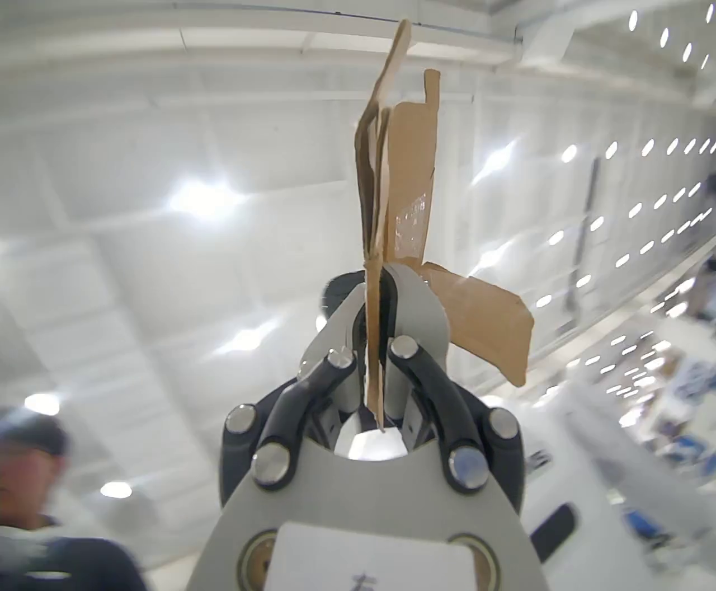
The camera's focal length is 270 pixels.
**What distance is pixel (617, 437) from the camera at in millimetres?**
Depth: 349 millimeters.

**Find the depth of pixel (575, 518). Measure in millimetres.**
Close to 216 millimeters.

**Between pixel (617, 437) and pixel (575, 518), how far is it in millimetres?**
I'd say 211 millimeters.

